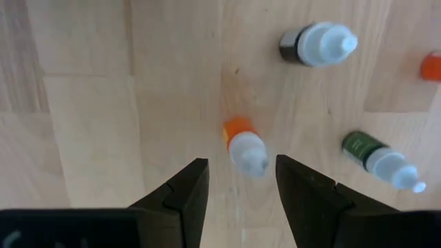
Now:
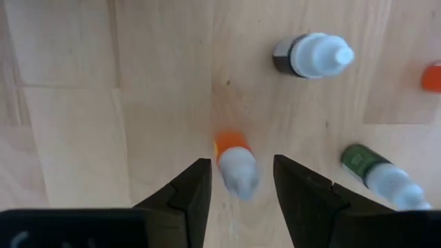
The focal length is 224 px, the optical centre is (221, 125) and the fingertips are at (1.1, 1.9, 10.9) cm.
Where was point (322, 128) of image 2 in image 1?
[324, 115]
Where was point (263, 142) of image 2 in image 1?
[270, 128]
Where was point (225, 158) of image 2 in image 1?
[235, 142]
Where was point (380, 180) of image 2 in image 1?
[379, 163]
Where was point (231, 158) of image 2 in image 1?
[241, 141]
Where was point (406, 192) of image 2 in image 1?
[404, 173]
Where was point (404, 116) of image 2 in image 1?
[403, 103]
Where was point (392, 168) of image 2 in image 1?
[391, 152]
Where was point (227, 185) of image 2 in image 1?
[239, 166]
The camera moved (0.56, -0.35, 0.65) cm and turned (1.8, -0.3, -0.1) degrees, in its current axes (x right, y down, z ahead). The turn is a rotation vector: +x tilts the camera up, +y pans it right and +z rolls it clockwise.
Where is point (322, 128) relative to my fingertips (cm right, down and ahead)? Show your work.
Same point in image 1: (324, 115)
Lens distortion: small
With the camera's turn undone = (324, 115) rotated by (-1.8, 0.3, 0.1) degrees = (325, 122)
Disparity in y = 122 − 128 = -6 px, too small to triangulate
Depth ≈ 13.4 cm
Right of the camera = (x − centre x) × depth ÷ focal length = (322 − 221) × 13.4 ÷ 224 = 6.0 cm
Down from the camera = (y − centre y) × depth ÷ focal length = (128 − 125) × 13.4 ÷ 224 = 0.2 cm
Offset = (right, down, depth) − fingertips = (6.0, 0.2, 13.4) − (1.1, 1.9, 10.9) = (4.9, -1.7, 2.5) cm
Between the fingers? no
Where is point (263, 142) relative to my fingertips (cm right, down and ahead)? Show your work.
Same point in image 1: (270, 128)
Lens distortion: small
With the camera's turn undone = (270, 128) rotated by (-1.8, 0.3, 0.1) degrees = (271, 135)
Disparity in x = 271 − 263 = 8 px, too small to triangulate
Depth ≈ 13.2 cm
Right of the camera = (x − centre x) × depth ÷ focal length = (263 − 221) × 13.2 ÷ 224 = 2.5 cm
Down from the camera = (y − centre y) × depth ÷ focal length = (142 − 125) × 13.2 ÷ 224 = 1.0 cm
Offset = (right, down, depth) − fingertips = (2.5, 1.0, 13.2) − (1.1, 1.9, 10.9) = (1.4, -0.9, 2.3) cm
Between the fingers? no
